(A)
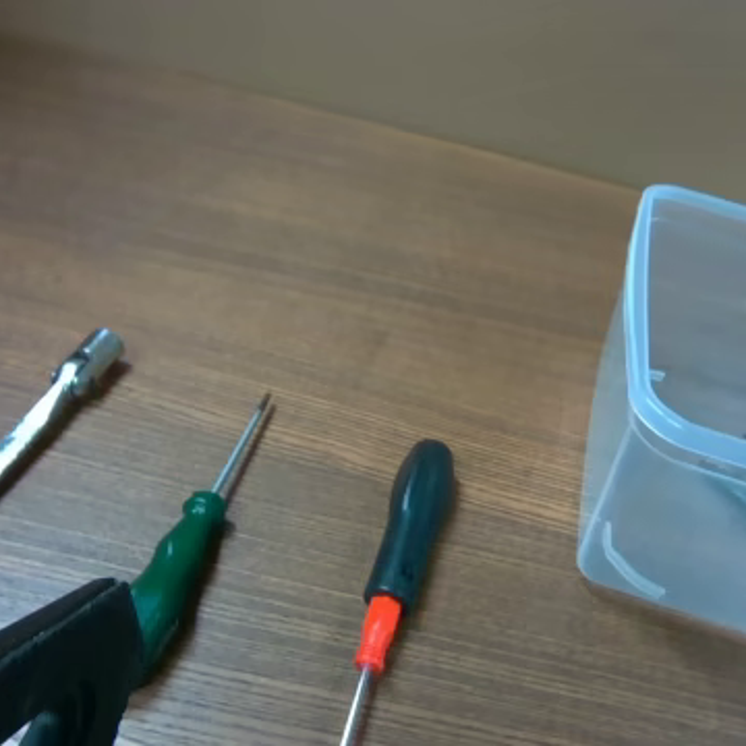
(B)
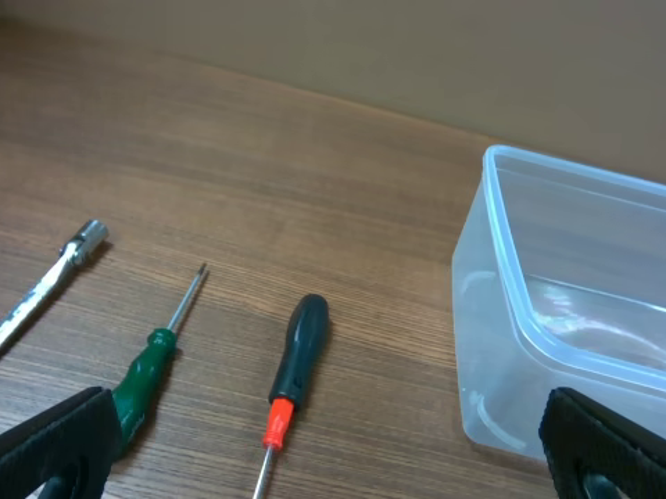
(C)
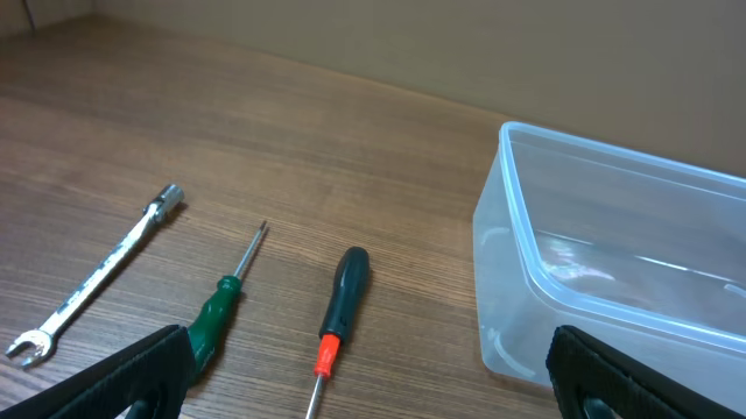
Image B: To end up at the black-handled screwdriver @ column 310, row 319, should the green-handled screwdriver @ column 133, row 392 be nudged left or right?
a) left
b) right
b)
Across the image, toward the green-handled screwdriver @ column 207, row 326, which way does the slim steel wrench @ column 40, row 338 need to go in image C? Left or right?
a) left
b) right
b)
